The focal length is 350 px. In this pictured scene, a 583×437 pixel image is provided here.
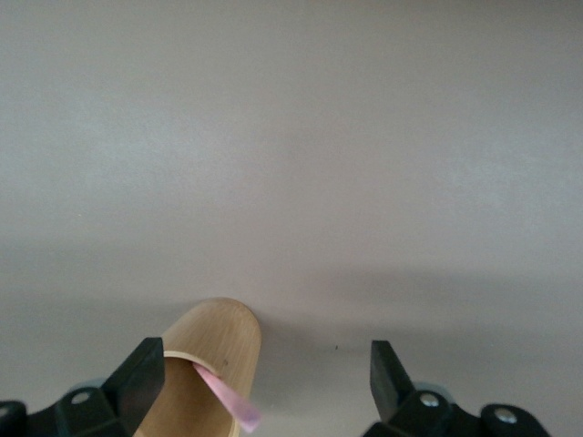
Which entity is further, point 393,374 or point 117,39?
point 117,39

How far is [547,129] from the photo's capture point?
0.326m

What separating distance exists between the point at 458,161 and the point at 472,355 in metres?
0.188

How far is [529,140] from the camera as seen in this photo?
1.073 feet

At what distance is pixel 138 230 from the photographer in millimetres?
335

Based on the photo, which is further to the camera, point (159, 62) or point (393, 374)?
point (159, 62)

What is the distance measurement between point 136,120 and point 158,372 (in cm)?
25.9

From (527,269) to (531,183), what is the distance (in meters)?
0.082

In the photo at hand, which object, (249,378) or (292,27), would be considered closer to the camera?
(249,378)

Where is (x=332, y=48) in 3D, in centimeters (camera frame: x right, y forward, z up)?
(3.5, 32.4, 15.8)

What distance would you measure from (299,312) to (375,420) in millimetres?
132

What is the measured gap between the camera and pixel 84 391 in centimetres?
10.8

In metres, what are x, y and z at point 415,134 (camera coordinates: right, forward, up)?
(0.114, 0.328, 0.080)

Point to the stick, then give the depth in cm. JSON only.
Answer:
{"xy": [228, 401], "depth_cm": 20.6}

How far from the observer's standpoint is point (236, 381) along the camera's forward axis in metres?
0.225

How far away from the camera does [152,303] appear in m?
0.339

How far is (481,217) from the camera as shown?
1.088 feet

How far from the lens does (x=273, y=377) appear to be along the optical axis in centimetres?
34.3
